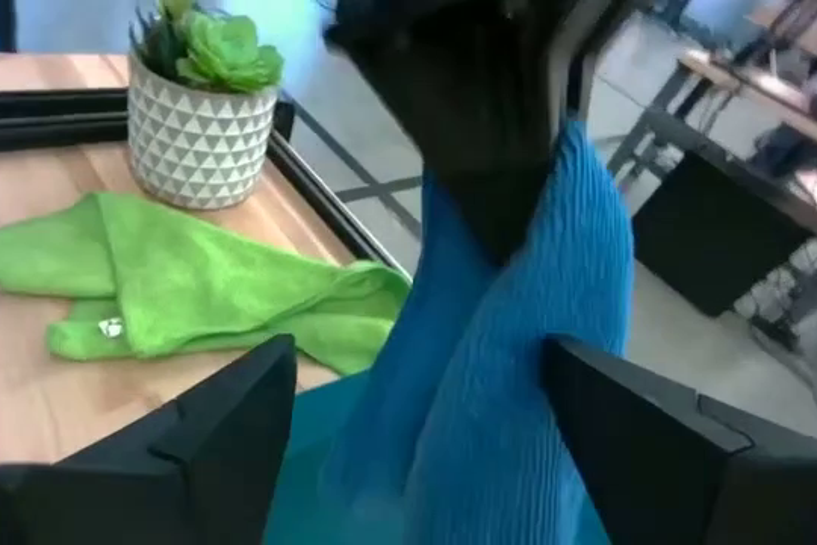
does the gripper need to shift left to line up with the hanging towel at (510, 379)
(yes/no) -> no
